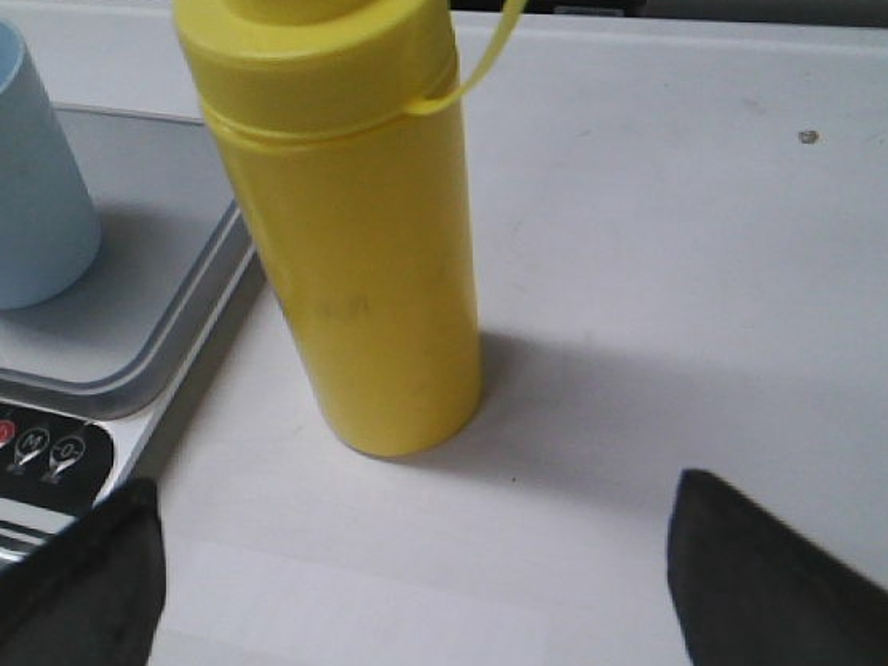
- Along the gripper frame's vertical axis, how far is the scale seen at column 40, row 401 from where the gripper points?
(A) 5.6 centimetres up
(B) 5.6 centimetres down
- (B) 5.6 centimetres down
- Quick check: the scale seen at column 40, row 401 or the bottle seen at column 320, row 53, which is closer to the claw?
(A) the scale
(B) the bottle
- (B) the bottle
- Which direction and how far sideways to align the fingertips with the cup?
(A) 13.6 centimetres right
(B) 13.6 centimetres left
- (B) 13.6 centimetres left
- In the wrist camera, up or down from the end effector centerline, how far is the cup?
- 1.2 centimetres up
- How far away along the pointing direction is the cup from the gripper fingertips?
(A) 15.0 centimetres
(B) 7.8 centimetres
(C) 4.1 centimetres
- (A) 15.0 centimetres
